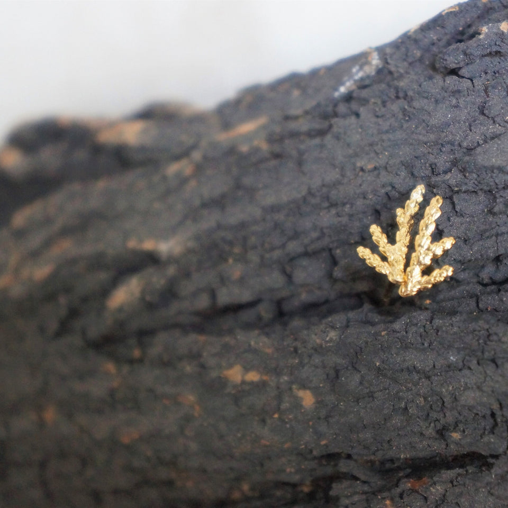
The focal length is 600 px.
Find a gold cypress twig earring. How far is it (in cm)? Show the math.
Position in the image: (401, 247)
Edges: (399, 293), (424, 186)
Apparent size = sqrt((424 - 399)**2 + (293 - 186)**2) = 110 px
Real size ~ 1.4 cm
Distance = focal length * real size / apparent size = 600 * 1.4 / 110 = 7.6 cm
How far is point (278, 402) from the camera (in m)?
0.087
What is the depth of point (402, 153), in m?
0.085
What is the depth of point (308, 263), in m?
0.092
